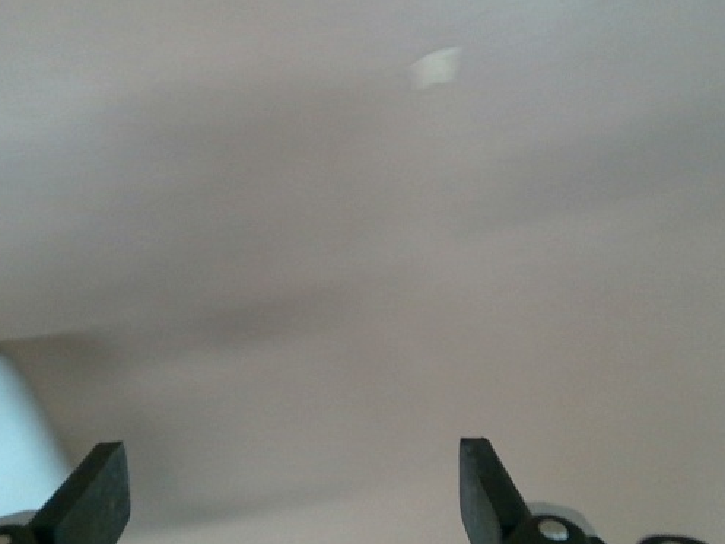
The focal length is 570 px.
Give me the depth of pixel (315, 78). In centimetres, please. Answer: around 28.1 centimetres
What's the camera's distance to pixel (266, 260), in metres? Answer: around 0.320 metres
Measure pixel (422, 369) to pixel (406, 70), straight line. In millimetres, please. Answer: around 174 millimetres
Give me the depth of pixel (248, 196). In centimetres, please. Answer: around 30.5 centimetres
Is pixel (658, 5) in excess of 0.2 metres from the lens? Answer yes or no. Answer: yes
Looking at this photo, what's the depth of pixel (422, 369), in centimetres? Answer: around 34.8 centimetres
